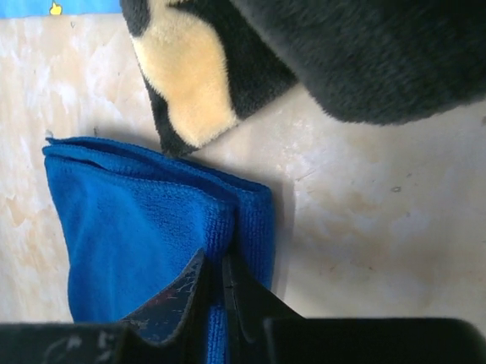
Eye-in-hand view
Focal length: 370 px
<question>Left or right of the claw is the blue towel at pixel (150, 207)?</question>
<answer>left</answer>
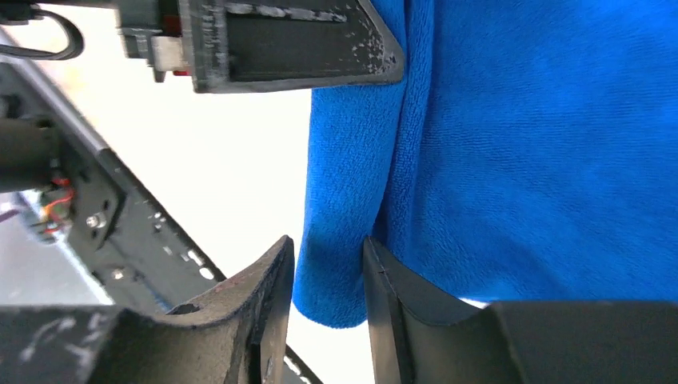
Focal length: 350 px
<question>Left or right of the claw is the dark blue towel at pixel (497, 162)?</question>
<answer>right</answer>
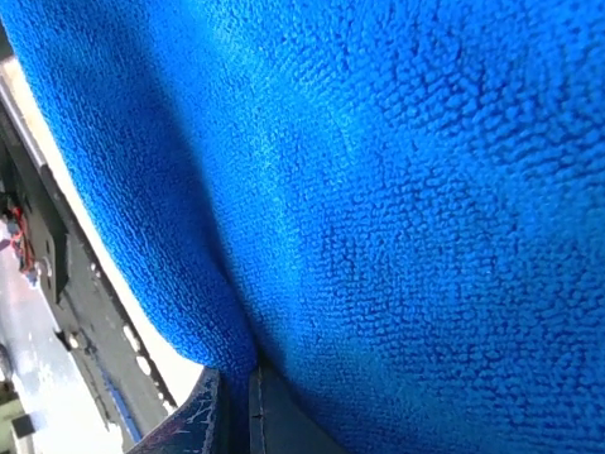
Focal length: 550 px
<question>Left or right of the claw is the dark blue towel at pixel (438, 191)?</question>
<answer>right</answer>
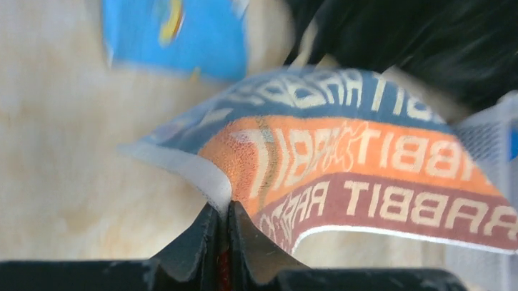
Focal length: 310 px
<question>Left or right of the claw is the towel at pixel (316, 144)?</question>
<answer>right</answer>
